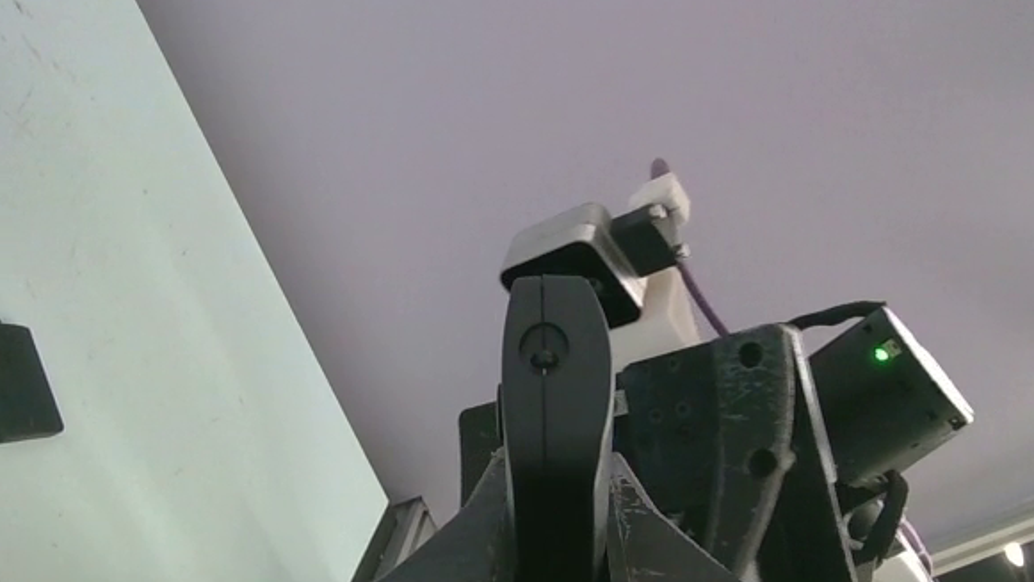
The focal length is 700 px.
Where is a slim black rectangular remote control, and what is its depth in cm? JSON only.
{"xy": [557, 440], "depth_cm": 8.3}
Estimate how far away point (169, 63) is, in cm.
65.2
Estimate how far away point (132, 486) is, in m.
0.38
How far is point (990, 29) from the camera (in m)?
0.68
